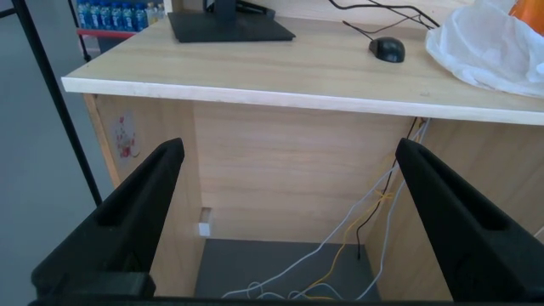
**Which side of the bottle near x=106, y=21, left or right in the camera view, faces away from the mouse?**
left

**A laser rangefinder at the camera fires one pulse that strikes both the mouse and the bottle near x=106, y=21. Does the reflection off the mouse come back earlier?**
yes

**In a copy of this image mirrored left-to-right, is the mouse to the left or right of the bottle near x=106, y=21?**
left

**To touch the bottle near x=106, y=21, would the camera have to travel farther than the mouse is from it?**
yes

